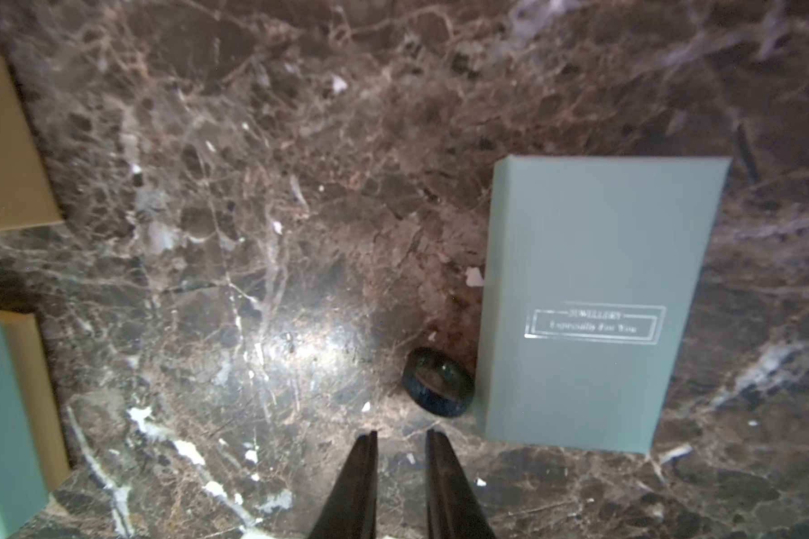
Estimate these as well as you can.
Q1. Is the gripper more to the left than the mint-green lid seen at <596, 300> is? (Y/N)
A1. Y

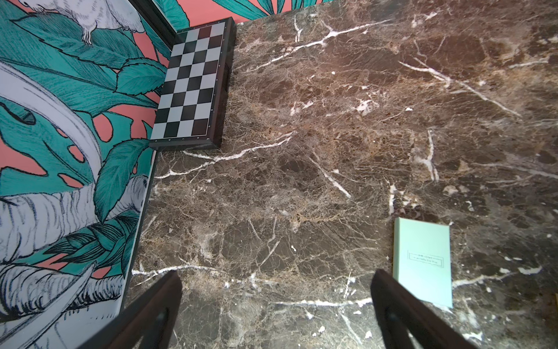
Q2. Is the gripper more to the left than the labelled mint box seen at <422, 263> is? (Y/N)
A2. Y

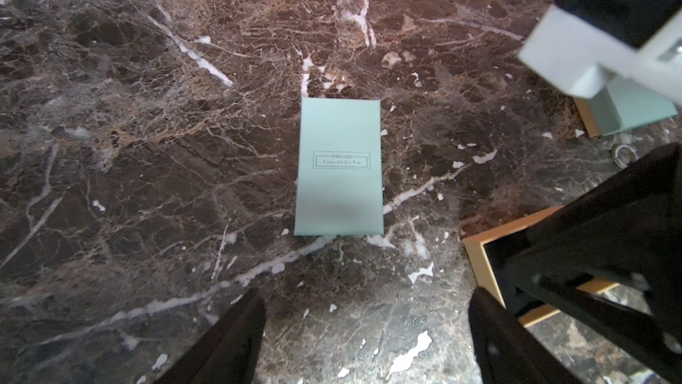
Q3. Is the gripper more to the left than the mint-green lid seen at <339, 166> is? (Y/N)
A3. N

